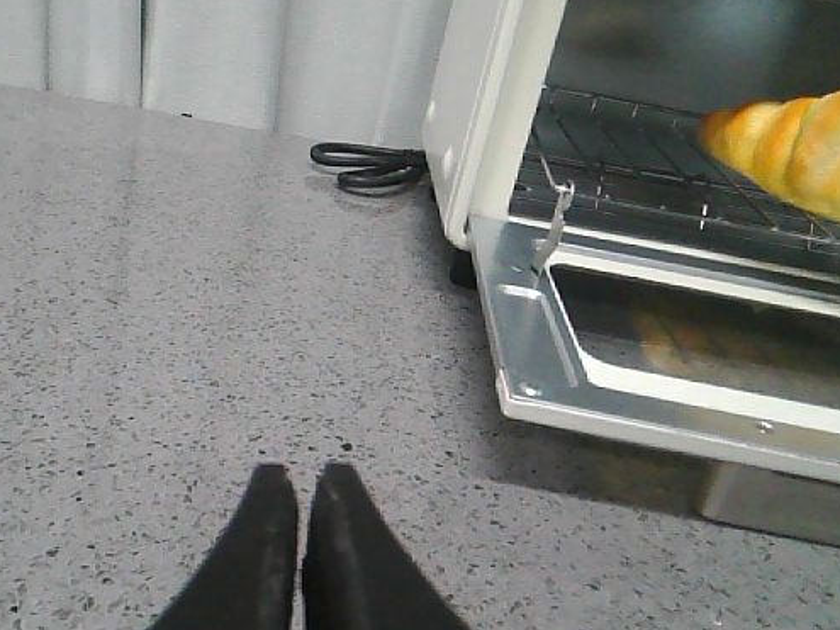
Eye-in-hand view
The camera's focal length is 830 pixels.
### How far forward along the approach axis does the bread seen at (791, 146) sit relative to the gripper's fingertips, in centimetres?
26.6 centimetres

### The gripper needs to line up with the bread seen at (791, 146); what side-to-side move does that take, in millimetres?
215 millimetres to the right

